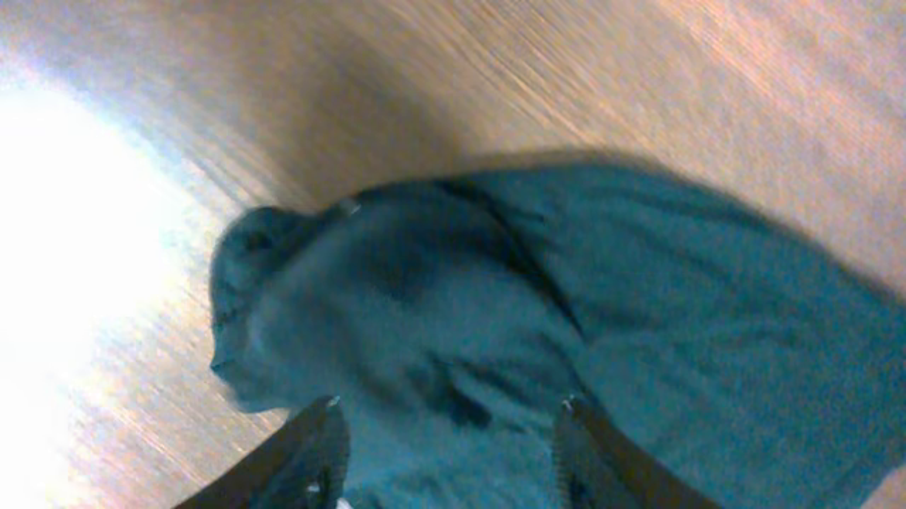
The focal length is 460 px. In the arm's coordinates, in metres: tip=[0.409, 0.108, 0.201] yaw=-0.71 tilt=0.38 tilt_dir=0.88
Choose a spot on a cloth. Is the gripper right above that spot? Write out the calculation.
Cloth: at (476, 296)
Where the gripper would land: (453, 292)
Error right in the picture: about 0.015 m
Error up in the picture: about -0.003 m
Picture right, in the arm's axes = (cos(yaw), sin(yaw)) = (cos(-0.71), sin(-0.71)) = (0.758, -0.652)
Picture up, in the arm's axes = (-sin(yaw), cos(yaw)) = (0.652, 0.758)
Move = error right * picture right + error up * picture up = 0.015 * (0.758, -0.652) + (-0.003) * (0.652, 0.758) = (0.009, -0.012) m
Target = tip + move = (0.409, 0.108) + (0.009, -0.012) = (0.418, 0.096) m
Distance to move = sqrt(0.009^2 + (-0.012)^2) = 0.015 m
Lined up (within 0.02 m)? 0.015 < 0.02, so yes
